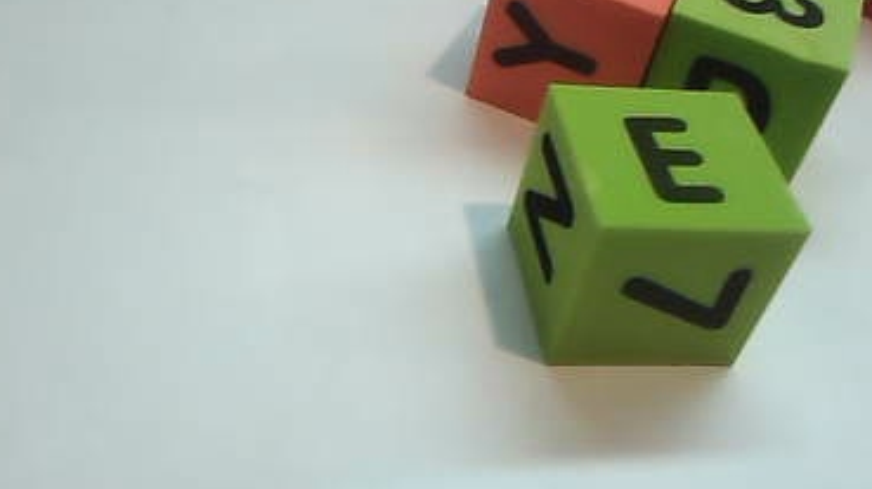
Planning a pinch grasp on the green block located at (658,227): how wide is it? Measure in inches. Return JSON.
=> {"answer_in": 3.0}
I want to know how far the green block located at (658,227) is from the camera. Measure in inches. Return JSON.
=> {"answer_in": 9.3}
